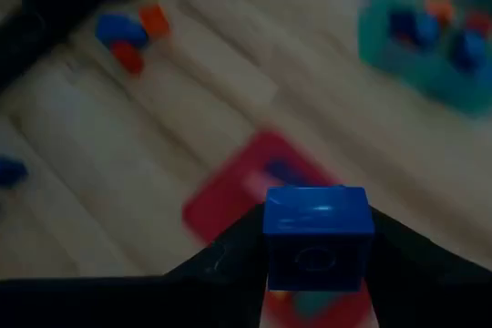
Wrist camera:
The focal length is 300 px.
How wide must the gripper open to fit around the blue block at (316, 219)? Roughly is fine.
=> 1 in
